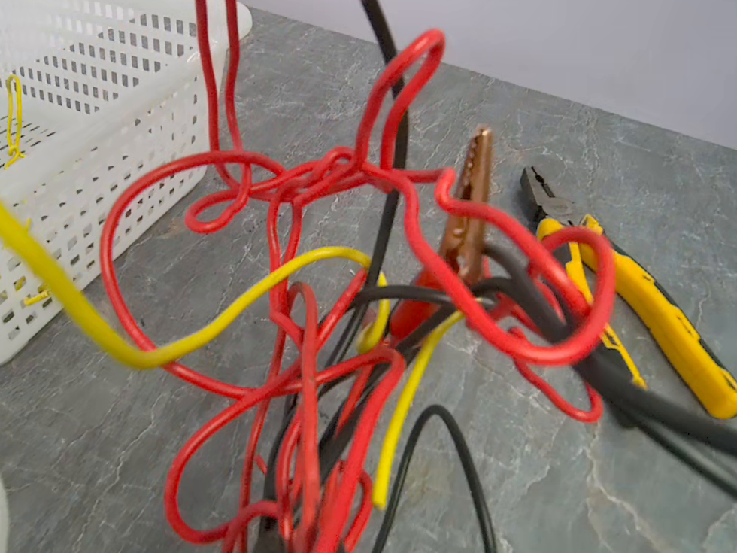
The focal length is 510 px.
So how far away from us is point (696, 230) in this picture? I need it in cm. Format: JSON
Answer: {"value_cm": 35.5}
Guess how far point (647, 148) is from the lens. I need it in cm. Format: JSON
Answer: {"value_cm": 41.5}
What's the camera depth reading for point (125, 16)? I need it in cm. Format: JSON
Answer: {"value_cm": 32.8}
